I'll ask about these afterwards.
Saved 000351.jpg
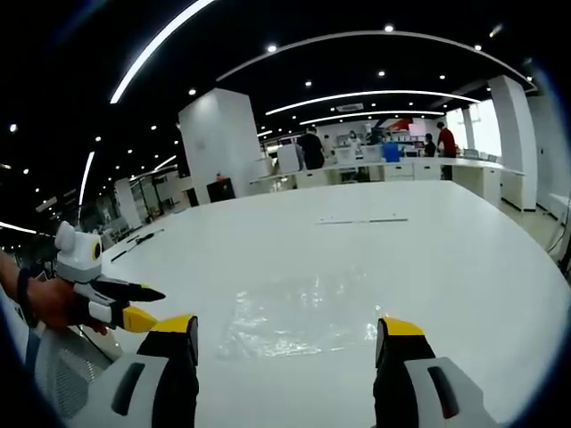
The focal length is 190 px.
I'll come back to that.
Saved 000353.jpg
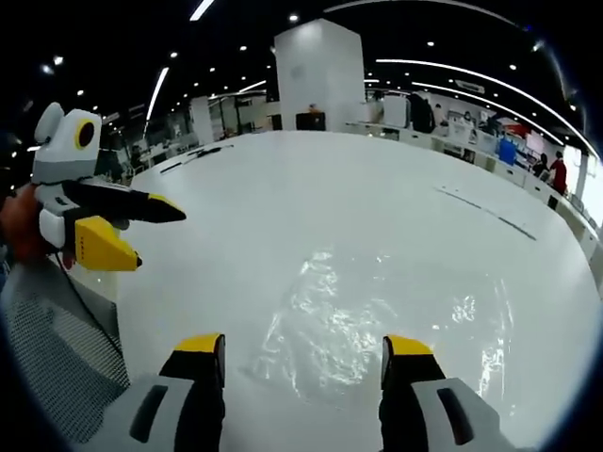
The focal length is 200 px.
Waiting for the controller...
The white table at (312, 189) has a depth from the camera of 0.38 metres.
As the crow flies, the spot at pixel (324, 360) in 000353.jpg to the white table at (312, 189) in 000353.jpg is 0.31 metres.
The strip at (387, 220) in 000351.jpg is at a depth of 0.50 metres.
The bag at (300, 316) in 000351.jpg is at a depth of 0.26 metres.
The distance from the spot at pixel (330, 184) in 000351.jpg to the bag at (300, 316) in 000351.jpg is 2.61 metres.
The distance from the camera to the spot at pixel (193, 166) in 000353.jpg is 0.73 metres.
